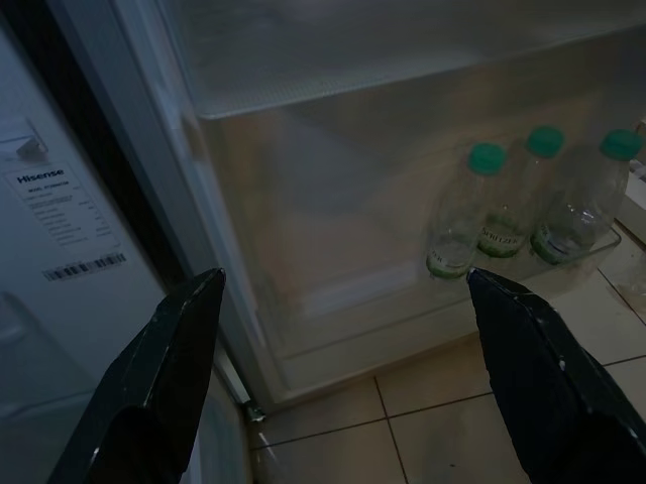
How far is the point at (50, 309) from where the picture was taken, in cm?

40.3 cm

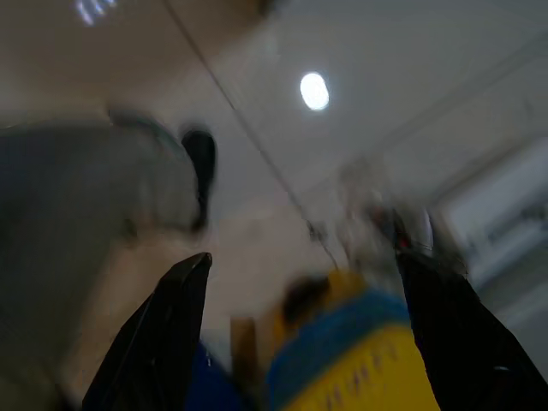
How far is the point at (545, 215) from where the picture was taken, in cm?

55.3 cm

